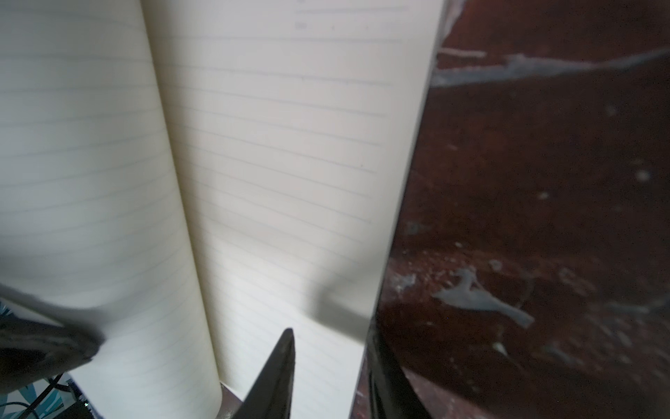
Looking down the gripper's axis, the fingertips are behind the page located at (96, 256) by 5 mm.
The lateral offset of the page located at (96, 256) from the gripper fingertips is 85 mm to the left.
For the TCP to aim directly at the notebook located at (208, 130), the required in-plane correction is 49 mm to the left and 72 mm up.
The forward distance from the fingertips along the gripper's axis to the notebook located at (208, 130) is 33 mm.
The vertical component of the page located at (96, 256)'s offset from the gripper axis, in the wrist image, is 34 mm up.
